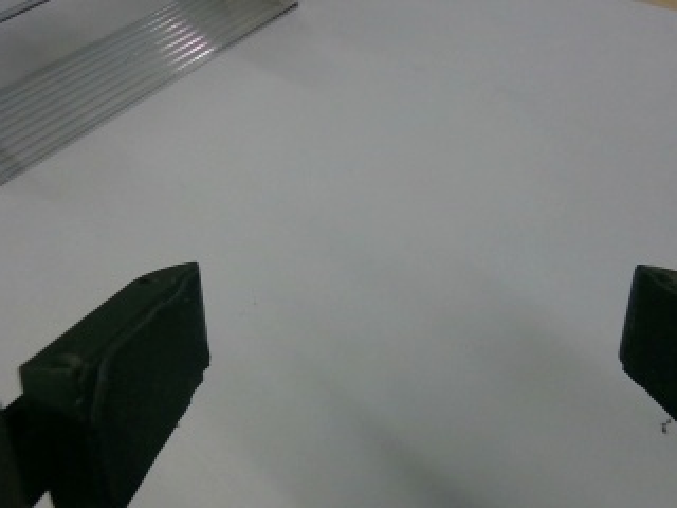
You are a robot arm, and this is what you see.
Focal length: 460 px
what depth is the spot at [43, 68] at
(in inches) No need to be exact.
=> 13 in.
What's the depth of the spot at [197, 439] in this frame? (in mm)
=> 173 mm.
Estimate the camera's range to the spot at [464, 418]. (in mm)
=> 161 mm.
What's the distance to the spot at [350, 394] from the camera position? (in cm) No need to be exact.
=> 17 cm.
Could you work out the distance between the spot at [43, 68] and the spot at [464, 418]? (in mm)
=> 367 mm.
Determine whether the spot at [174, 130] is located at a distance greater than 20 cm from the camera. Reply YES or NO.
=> YES.
